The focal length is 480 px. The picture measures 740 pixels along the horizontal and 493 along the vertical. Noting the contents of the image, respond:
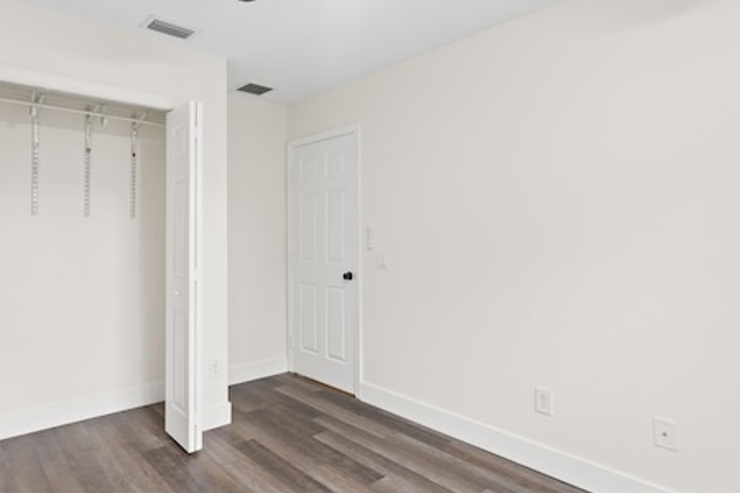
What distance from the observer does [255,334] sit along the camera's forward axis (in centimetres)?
417

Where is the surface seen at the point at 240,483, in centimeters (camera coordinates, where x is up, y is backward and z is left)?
(-121, -242, 67)

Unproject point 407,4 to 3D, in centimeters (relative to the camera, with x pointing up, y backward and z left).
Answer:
(129, -256, -19)

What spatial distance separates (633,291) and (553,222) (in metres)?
0.51

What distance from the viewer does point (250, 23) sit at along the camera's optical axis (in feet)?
8.89

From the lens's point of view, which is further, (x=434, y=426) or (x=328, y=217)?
(x=328, y=217)

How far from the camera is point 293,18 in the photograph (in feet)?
8.77

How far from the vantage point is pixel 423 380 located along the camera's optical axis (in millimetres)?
3301

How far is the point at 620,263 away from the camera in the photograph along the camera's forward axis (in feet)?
7.99

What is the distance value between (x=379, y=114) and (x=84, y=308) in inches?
97.0

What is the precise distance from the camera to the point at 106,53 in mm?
2695

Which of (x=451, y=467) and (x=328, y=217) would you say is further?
(x=328, y=217)

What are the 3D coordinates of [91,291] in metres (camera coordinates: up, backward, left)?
(-0.30, -3.07, 1.88)

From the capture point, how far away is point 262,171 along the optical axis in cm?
423

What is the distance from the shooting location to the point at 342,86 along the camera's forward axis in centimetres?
383

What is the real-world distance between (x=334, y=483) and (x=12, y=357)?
2074 millimetres

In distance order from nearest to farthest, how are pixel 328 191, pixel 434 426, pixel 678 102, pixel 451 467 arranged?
pixel 678 102
pixel 451 467
pixel 434 426
pixel 328 191

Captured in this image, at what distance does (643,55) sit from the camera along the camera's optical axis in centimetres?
234

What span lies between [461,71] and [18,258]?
2.98 meters

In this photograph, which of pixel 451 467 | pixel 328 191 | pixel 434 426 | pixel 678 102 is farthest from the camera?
pixel 328 191

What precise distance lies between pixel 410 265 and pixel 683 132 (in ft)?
5.55

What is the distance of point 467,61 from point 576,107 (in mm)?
774

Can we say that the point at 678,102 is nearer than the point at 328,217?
Yes
